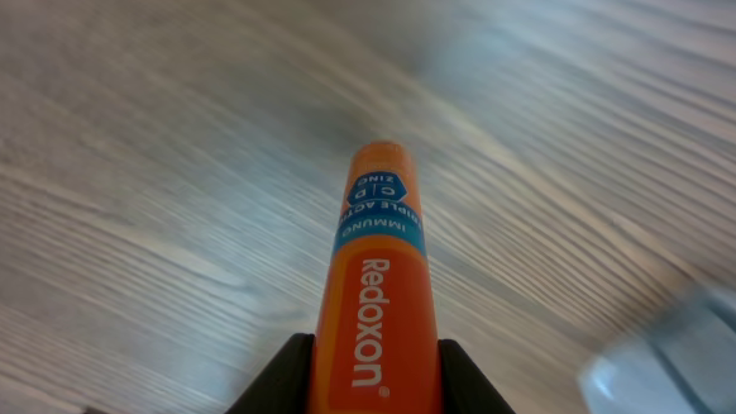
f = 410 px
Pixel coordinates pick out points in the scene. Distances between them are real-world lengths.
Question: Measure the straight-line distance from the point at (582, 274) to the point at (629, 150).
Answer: 7.9 cm

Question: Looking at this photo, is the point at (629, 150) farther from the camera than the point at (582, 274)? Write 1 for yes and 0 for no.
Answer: 0

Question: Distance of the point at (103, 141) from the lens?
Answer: 22.7 cm

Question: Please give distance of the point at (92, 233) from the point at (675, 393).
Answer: 41.1 cm

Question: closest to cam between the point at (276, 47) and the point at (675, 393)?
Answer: the point at (276, 47)

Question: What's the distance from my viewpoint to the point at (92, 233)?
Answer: 25.6 cm

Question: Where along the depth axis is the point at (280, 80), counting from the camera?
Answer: 20.6 cm

